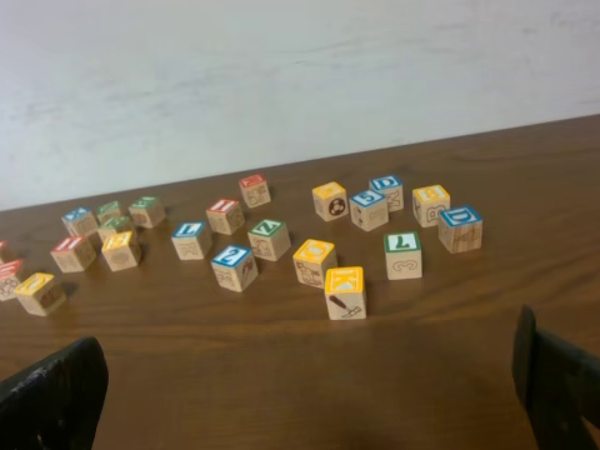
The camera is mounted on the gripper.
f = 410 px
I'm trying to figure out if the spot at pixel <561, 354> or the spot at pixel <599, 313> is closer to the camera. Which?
spot at pixel <561, 354>
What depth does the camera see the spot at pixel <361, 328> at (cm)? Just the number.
32.2
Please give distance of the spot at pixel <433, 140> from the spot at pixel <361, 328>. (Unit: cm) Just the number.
37.6
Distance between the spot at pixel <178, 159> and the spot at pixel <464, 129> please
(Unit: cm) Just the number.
43.2
